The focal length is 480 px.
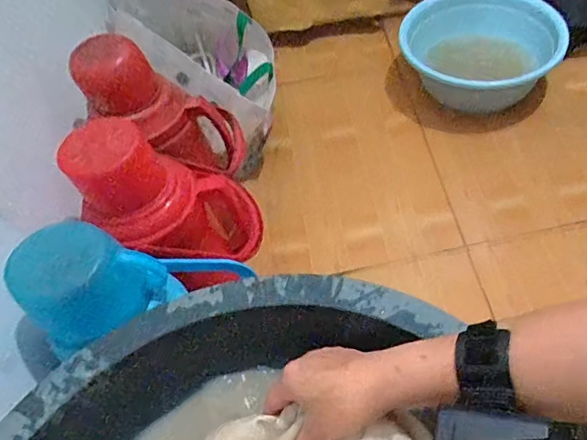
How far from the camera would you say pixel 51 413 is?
41.6 centimetres

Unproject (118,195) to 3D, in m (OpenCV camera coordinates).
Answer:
(-0.215, -0.027, 0.677)

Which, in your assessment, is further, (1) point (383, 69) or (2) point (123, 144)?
(1) point (383, 69)

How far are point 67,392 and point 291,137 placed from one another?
2.596 ft

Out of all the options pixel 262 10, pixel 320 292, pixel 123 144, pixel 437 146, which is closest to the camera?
pixel 320 292

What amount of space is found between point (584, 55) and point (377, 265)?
80.7 centimetres

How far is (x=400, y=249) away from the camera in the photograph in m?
0.908

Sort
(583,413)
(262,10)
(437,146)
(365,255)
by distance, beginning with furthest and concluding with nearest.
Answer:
(262,10) > (437,146) > (365,255) > (583,413)

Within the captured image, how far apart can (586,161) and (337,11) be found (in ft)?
2.476

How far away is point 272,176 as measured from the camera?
107.1 cm

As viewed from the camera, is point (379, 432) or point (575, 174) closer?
point (379, 432)

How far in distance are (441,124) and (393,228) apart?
326 millimetres

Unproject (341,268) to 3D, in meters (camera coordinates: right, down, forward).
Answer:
(0.094, 0.094, 0.912)

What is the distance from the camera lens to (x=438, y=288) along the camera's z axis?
86.1cm

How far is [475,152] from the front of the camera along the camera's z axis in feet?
3.385

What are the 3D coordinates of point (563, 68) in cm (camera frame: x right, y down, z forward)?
(64.9, -36.6, 110.2)

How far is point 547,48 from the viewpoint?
3.310 ft

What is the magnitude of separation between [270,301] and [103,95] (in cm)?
50.2

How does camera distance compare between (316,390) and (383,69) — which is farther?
(383,69)

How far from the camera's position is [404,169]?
1.024 meters

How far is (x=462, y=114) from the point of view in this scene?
107.6 centimetres

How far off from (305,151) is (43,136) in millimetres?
541

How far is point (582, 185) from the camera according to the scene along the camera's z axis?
0.920 meters
